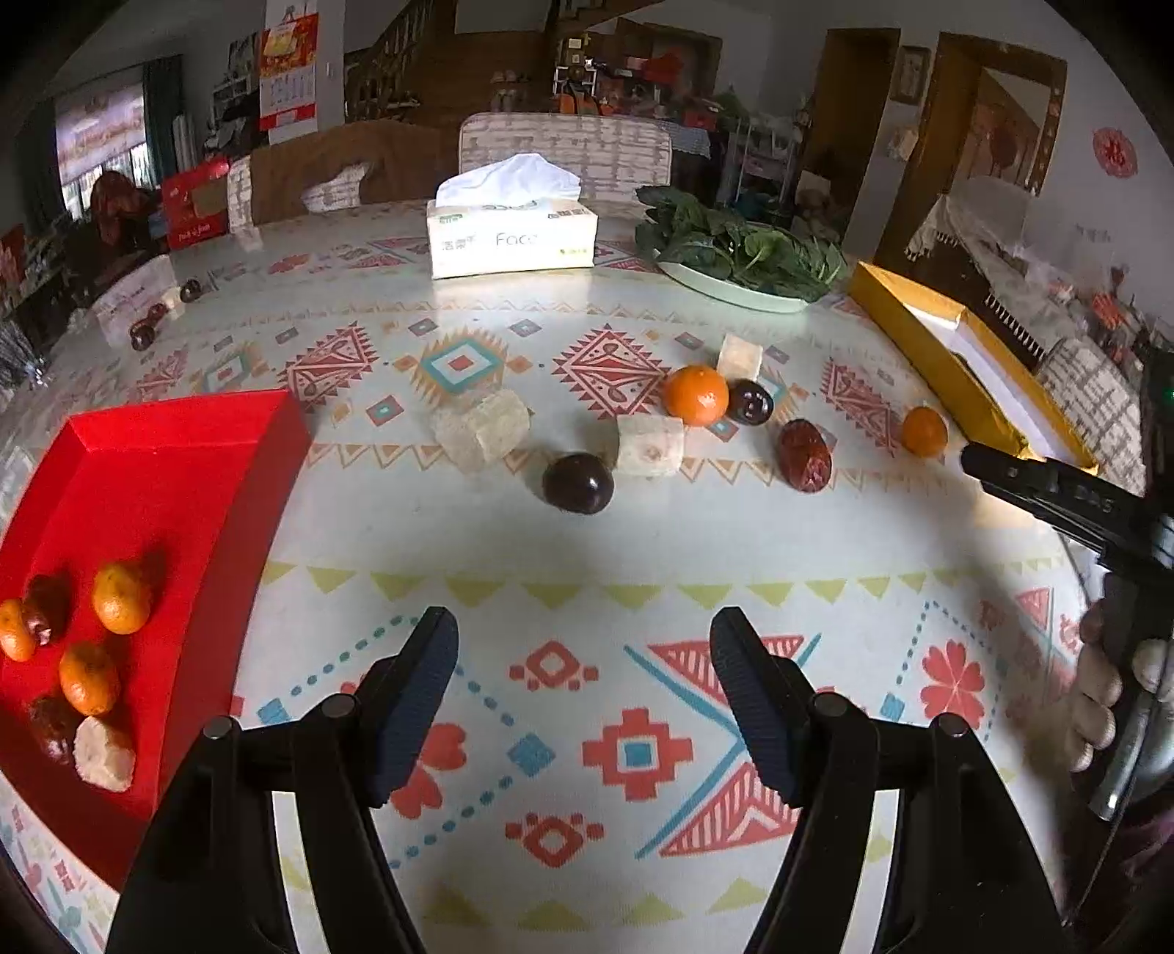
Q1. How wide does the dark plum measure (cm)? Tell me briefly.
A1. Looks like 3 cm.

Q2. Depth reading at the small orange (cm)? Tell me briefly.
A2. It's 24 cm away.

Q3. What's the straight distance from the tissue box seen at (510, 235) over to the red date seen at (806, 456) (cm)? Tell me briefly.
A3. Estimated: 28 cm.

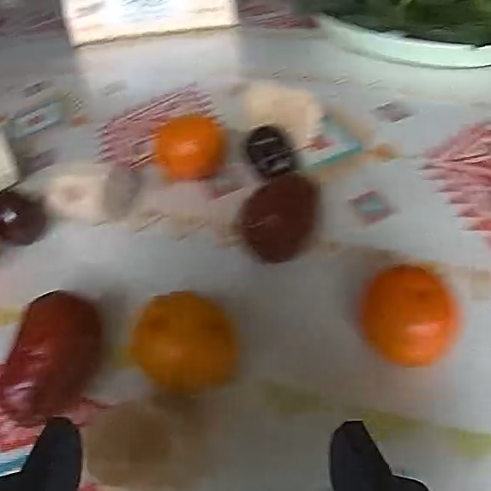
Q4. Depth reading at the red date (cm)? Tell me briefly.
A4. It's 16 cm away.

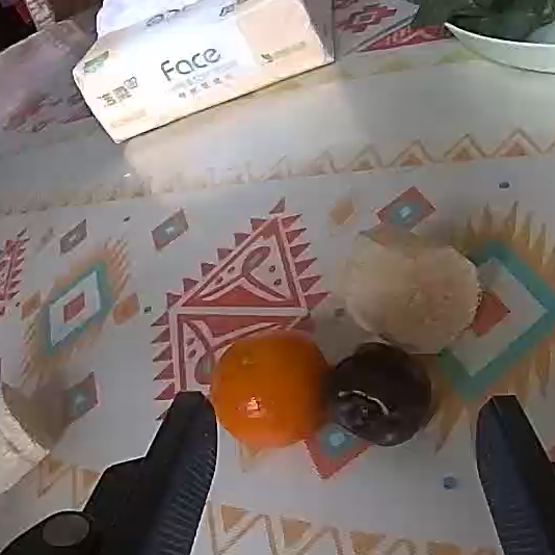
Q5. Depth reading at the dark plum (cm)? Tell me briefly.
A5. It's 16 cm away.

